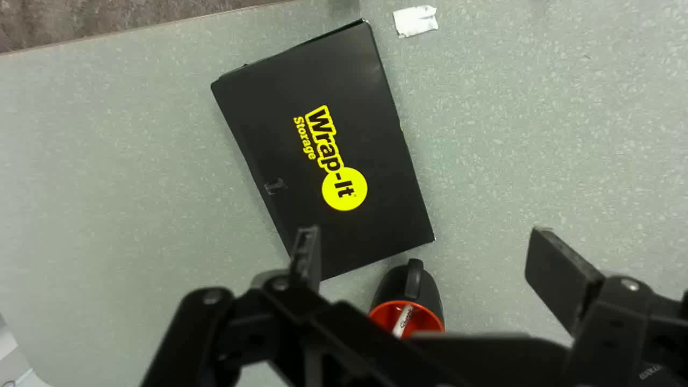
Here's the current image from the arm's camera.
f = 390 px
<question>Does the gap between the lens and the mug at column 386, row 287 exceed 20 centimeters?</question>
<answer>Yes.</answer>
